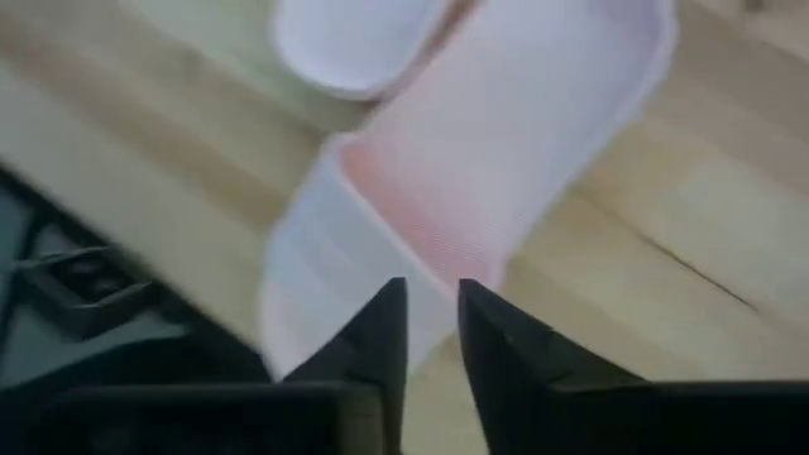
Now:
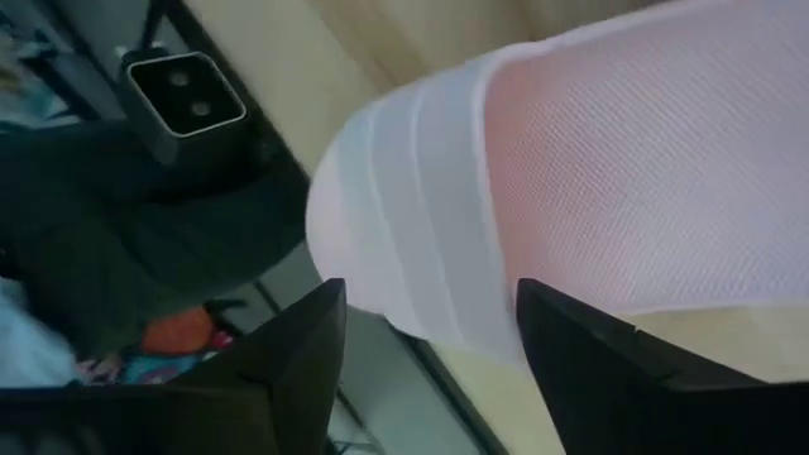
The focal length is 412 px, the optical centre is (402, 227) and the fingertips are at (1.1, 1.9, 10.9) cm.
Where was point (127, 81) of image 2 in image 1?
[26, 281]
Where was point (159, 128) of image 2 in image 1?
[65, 308]
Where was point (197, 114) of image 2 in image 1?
[104, 287]
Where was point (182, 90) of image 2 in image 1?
[87, 274]
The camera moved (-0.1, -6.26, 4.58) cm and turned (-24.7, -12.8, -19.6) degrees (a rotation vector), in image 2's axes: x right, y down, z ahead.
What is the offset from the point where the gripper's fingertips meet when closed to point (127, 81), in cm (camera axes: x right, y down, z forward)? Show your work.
In image 1: (26, 281)
Lens distortion: small
Corrected for the turn = (26, 281) rotated by (24.7, 12.8, 19.6) degrees = (174, -2)
Shift in y = -2 - 81 = -83 px
Pixels from centre = -2 - 227 = -229 px
Depth = (focal length * move down - pixels from centre * move ahead) / shift = (412 * (-6.26) - (-229) * 4.58) / (-83) = (-2579.12 - (-1048.82)) / (-83) = -1530.3 / (-83) = 18.4 cm
Right of the camera: about -12.5 cm
Down from the camera: about -6.6 cm
Offset = (right, down, depth) - fingertips = (-12.5, -6.6, 18.4) - (1.1, 1.9, 10.9) = (-13.6, -8.5, 7.5) cm
Would closing now pinch that exact spot? no
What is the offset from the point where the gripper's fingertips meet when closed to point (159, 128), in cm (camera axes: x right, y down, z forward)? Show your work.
In image 1: (65, 308)
Lens distortion: small
Corrected for the turn = (65, 308) rotated by (24.7, 12.8, 19.6) degrees = (203, 36)
Shift in y = 36 - 128 = -92 px
Pixels from centre = 36 - 227 = -191 px
Depth = (focal length * move down - pixels from centre * move ahead) / shift = (412 * (-6.26) - (-191) * 4.58) / (-92) = (-2579.12 - (-874.78)) / (-92) = -1704.34 / (-92) = 18.5 cm
Right of the camera = (x - centre x) * depth / focal length = (159 - 402) * 18.5 / 412 = -10.9 cm
Down from the camera = (y - centre y) * depth / focal length = (128 - 227) * 18.5 / 412 = -4.4 cm
Offset = (right, down, depth) - fingertips = (-10.9, -4.4, 18.5) - (1.1, 1.9, 10.9) = (-12.0, -6.3, 7.6) cm
Would closing now pinch that exact spot? no
